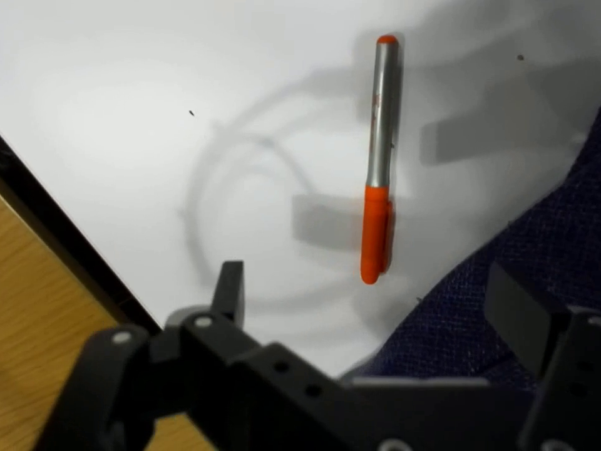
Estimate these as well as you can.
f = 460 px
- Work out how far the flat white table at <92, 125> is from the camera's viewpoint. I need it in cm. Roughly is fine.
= 27
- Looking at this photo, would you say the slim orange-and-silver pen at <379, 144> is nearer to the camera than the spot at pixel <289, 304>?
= yes
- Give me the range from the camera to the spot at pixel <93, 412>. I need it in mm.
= 84
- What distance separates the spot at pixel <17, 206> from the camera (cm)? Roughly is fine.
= 30
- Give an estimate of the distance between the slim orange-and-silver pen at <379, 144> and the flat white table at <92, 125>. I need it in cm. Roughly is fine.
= 17
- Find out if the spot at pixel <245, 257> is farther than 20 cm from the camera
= yes
